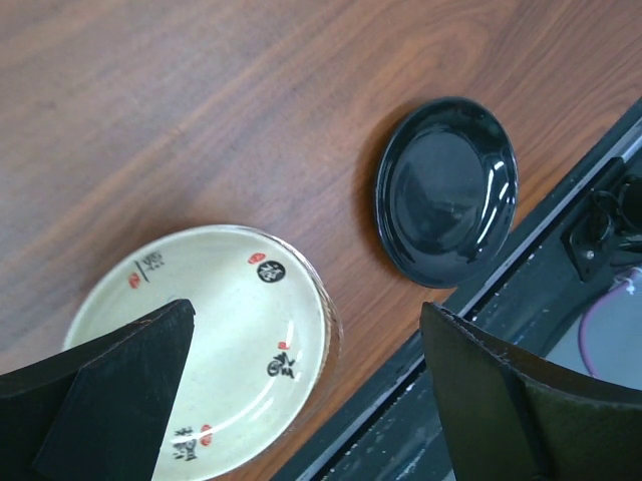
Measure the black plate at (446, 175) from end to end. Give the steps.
True span ≈ 14.8 cm
Edge pixels: (446, 98), (446, 287)
Span in pixels = 287 - 98 = 189 px
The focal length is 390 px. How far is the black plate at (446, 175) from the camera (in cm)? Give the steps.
Depth = focal length * true span / span in pixels = 390 * 14.8 / 189 = 30.5 cm
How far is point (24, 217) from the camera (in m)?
0.20
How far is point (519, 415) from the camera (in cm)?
7.6
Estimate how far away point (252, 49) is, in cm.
24.1
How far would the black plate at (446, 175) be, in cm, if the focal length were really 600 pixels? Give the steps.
Depth = focal length * true span / span in pixels = 600 * 14.8 / 189 = 47.0 cm
